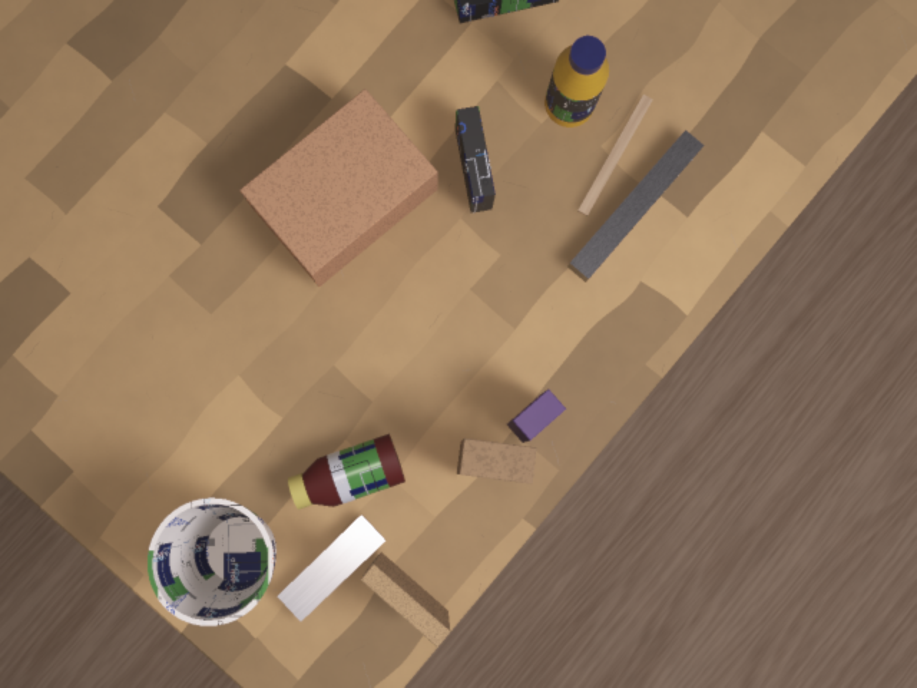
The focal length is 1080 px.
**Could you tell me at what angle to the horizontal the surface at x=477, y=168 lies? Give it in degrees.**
0

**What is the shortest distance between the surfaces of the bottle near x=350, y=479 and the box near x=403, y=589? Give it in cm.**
5.2

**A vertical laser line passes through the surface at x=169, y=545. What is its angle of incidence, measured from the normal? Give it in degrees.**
83

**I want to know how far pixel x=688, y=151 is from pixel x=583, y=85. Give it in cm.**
14.0

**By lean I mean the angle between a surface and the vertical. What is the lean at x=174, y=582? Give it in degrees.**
7

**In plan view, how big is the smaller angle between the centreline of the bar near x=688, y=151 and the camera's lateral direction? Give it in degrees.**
49

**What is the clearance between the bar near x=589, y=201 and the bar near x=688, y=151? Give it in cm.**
1.7

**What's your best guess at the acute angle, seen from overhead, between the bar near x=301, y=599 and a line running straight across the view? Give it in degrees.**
44

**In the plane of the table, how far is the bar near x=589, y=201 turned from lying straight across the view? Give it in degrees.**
61

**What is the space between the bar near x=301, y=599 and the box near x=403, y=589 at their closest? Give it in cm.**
0.5

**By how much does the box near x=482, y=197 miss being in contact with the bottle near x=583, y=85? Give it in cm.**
6.9

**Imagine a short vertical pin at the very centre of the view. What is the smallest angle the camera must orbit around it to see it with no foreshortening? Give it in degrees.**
83

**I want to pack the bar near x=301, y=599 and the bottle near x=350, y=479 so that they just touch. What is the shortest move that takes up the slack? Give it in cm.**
1.6

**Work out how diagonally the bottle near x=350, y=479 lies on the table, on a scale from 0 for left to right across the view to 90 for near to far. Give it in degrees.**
19

